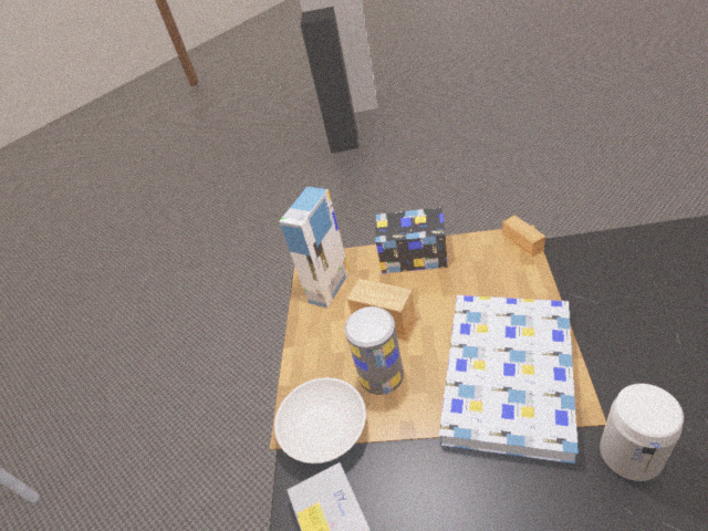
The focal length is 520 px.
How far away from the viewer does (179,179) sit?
270.7 centimetres

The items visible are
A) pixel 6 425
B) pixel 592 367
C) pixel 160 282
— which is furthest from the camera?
pixel 160 282

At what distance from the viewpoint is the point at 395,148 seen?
2.553 m

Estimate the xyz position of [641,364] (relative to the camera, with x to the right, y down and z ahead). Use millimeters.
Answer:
(389, 134, 703)

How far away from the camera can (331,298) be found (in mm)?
878

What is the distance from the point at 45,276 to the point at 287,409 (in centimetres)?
205.2

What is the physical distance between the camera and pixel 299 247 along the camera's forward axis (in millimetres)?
786

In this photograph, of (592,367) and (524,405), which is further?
(592,367)

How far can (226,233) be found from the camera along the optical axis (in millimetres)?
2302

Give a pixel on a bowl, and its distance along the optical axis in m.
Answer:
(320,420), 0.720 m

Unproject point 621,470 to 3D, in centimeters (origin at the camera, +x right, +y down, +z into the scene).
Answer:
(30.6, 23.5, 59.4)

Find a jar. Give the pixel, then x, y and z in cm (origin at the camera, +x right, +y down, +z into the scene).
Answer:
(641, 431), at (29.6, 17.1, 53.4)

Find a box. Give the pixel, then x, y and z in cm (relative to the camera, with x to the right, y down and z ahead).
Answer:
(410, 240), at (9.4, -4.1, 85.2)

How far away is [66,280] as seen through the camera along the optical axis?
7.433ft

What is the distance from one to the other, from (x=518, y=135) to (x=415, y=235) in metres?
1.821

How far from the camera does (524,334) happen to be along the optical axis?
2.411 feet

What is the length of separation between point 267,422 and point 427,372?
97.0 centimetres

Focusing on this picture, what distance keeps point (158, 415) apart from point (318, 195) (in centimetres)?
120.7

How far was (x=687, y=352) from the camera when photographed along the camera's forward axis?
703 millimetres

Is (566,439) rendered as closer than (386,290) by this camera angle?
Yes
